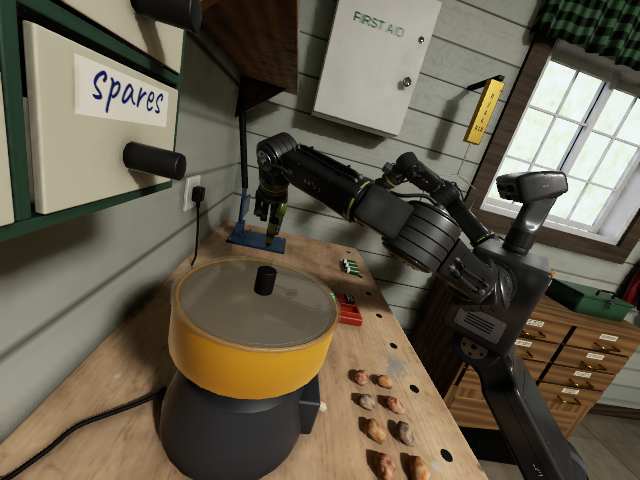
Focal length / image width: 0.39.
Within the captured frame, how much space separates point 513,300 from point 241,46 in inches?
34.33

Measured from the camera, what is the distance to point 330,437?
0.390 metres

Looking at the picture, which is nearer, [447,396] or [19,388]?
[19,388]

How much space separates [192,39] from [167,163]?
21.14 inches

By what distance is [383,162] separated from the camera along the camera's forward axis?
1.260 metres

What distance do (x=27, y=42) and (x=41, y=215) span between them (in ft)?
0.199

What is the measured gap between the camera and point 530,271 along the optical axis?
24.04 inches

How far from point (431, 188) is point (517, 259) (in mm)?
414

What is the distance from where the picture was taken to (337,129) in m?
1.197

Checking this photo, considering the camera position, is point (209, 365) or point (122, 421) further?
point (122, 421)

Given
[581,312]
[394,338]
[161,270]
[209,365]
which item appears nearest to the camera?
[209,365]

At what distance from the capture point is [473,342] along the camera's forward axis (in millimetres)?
714

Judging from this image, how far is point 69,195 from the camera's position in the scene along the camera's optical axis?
11.6 cm

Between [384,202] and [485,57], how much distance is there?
48.24 inches

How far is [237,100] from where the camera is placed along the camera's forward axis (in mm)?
953

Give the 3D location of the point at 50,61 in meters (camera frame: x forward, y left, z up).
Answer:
(0.095, 0.095, 0.063)

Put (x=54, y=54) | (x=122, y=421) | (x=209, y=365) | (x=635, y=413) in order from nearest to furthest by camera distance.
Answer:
(x=54, y=54), (x=209, y=365), (x=122, y=421), (x=635, y=413)

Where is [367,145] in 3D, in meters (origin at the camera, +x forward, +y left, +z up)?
(1.229, -0.218, 0.434)

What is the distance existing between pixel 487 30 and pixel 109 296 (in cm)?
157.6

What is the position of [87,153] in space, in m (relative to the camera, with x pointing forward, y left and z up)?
(0.121, 0.105, 0.039)

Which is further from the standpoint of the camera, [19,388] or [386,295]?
[386,295]

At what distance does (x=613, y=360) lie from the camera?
122.8cm

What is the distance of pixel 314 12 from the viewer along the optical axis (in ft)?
3.444
